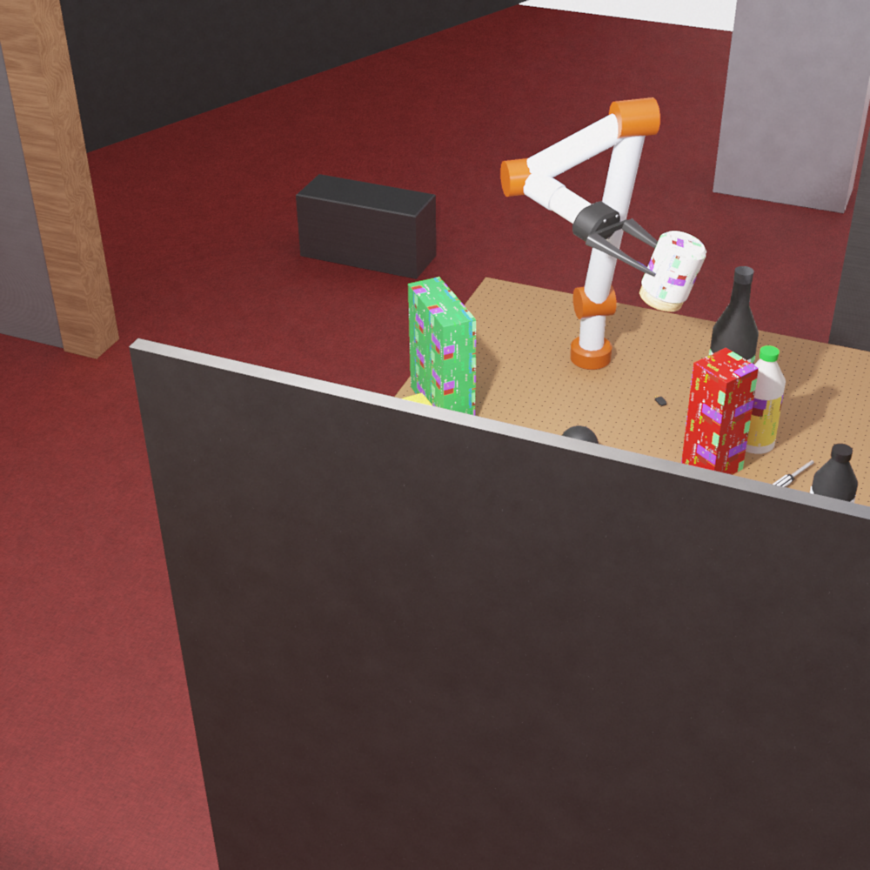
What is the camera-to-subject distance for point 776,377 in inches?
86.42

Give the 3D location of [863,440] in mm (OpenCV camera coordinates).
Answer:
(733, 10, 2299)

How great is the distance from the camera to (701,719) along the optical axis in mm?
1560

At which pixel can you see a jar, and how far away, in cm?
(672, 271), 201.4 cm

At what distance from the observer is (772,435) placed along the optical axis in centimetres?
225.7

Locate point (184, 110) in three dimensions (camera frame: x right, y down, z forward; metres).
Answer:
(-1.006, -1.307, 5.405)

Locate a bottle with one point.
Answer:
(766, 403)

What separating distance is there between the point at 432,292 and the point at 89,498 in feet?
5.037

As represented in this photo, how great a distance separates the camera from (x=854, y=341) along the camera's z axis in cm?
358.0

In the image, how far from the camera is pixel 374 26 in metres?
5.916

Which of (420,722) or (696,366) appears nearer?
(420,722)

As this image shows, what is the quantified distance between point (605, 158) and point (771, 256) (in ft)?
2.952

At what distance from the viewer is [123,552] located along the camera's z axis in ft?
10.819

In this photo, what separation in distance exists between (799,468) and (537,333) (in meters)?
0.600

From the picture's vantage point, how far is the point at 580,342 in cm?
248.0

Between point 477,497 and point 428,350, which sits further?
point 428,350

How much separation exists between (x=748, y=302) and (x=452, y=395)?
0.513 metres

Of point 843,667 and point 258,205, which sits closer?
point 843,667

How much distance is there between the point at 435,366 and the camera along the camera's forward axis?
228.5cm
